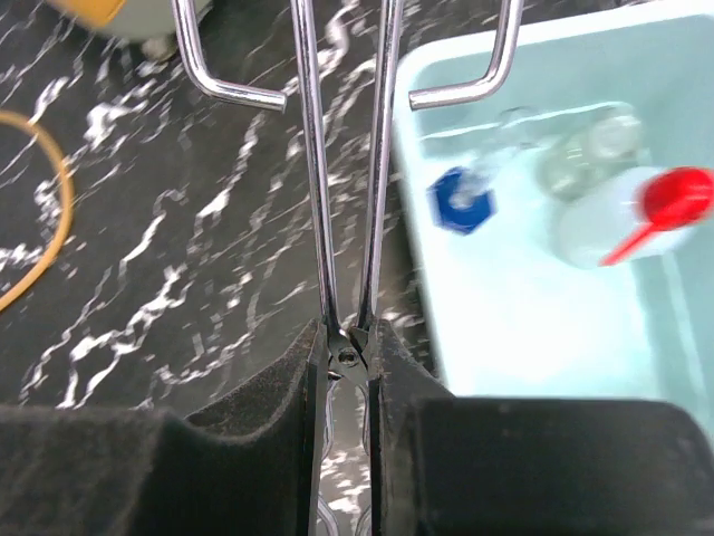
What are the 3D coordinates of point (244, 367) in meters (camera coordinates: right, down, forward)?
(-0.092, 0.083, 0.402)

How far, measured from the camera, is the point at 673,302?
14.12 inches

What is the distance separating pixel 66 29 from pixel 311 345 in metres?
0.46

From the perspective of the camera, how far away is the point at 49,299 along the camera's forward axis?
0.41 metres

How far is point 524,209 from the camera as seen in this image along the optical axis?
0.40 meters

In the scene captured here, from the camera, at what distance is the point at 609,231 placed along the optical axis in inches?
12.29

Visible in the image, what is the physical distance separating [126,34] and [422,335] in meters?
0.32

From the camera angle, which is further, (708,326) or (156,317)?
(156,317)

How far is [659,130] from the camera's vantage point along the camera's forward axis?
1.122ft

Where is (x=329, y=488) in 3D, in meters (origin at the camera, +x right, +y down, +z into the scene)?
(-0.022, 0.179, 0.391)

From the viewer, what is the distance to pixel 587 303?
393 millimetres

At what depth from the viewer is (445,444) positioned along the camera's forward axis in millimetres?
32

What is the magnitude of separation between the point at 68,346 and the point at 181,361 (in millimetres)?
96

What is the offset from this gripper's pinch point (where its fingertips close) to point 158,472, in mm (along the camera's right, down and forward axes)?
(-12, -4, -113)

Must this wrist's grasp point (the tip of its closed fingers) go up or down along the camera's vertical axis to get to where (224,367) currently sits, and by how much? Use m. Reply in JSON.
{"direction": "down", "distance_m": 0.063}

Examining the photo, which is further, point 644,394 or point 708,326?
point 644,394

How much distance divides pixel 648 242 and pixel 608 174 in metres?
0.06

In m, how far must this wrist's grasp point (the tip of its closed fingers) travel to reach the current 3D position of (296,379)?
0.06

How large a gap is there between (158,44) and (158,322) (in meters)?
0.23

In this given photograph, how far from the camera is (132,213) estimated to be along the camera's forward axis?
417 mm

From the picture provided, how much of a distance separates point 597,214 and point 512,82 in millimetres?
106

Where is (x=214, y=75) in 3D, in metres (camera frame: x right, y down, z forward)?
(-0.124, -0.168, 0.427)

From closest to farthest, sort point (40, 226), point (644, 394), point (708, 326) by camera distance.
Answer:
point (708, 326) → point (644, 394) → point (40, 226)

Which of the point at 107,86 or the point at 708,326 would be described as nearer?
the point at 708,326

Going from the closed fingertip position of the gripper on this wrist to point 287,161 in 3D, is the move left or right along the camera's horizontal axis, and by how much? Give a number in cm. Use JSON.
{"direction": "left", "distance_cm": 5.7}

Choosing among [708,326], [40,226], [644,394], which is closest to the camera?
[708,326]

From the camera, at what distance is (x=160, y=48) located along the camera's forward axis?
0.41 metres
